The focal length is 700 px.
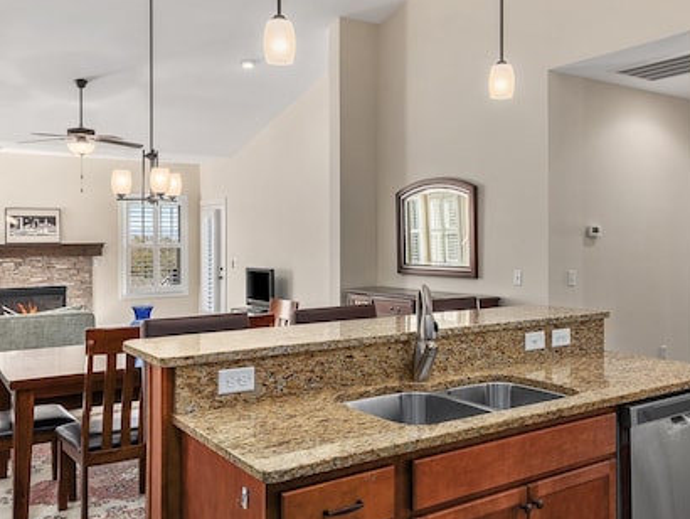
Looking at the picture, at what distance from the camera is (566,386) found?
2.38 meters

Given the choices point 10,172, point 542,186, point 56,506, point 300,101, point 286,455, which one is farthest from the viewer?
point 10,172

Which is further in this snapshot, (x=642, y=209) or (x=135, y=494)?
(x=642, y=209)

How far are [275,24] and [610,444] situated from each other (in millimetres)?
2131

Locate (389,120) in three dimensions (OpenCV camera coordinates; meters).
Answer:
(0.42, -1.29, 6.43)

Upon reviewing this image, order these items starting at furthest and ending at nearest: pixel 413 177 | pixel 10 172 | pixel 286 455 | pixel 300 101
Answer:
pixel 10 172, pixel 300 101, pixel 413 177, pixel 286 455

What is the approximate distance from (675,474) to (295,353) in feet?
4.47

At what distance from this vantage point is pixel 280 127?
8549 mm

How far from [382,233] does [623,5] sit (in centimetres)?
291

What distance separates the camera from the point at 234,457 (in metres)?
1.69

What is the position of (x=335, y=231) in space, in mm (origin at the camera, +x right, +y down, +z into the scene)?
(-81, -260, 6498)

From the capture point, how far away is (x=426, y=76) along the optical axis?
602cm

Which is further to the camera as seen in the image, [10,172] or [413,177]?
[10,172]

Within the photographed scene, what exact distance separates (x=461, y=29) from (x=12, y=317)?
4.09 metres

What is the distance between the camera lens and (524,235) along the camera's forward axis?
516cm

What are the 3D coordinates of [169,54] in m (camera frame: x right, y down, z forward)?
(-1.62, -1.90, 6.51)

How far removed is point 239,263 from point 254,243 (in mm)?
634

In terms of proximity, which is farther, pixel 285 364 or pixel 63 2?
pixel 63 2

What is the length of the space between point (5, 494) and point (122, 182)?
3097 millimetres

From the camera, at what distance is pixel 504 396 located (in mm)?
2603

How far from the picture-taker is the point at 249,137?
9212mm

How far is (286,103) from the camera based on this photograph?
8.18 meters

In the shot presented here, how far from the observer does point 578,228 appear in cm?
510
